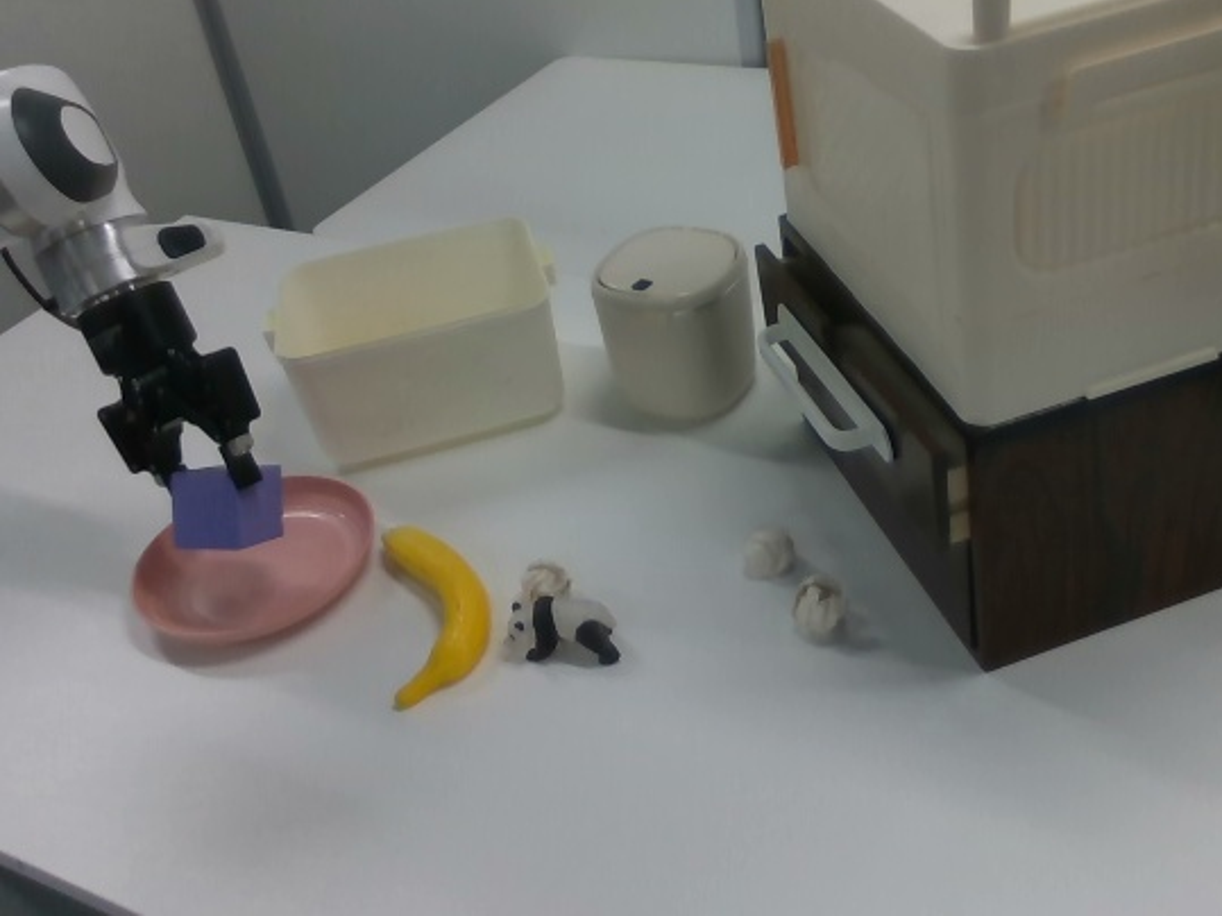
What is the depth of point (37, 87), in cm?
100.9
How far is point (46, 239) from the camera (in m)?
1.027
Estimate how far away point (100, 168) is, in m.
0.985
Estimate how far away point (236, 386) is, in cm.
105.2
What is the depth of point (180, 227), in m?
1.056
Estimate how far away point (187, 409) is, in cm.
105.3
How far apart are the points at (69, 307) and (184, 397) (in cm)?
10.8
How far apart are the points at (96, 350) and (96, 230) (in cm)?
9.2
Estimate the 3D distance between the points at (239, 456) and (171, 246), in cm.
16.9
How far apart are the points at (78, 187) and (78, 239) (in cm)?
7.3
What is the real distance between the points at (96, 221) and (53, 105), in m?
0.102
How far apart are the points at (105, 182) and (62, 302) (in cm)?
10.5
